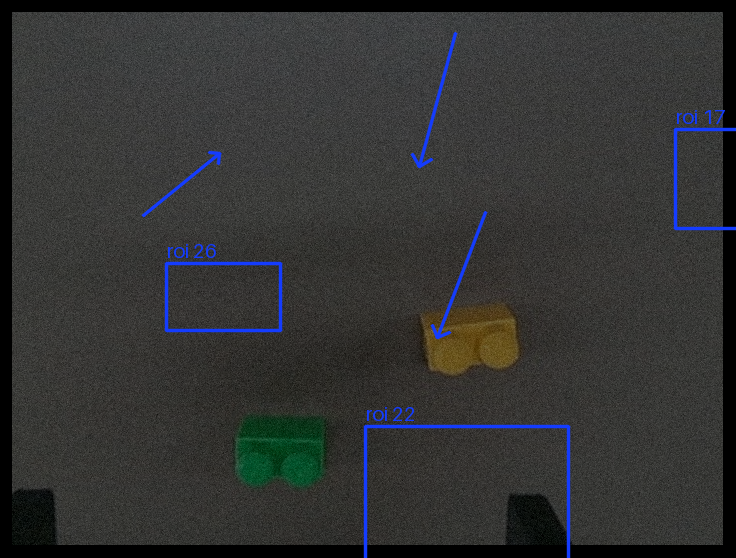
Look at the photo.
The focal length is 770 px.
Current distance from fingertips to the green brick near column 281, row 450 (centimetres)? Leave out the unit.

39

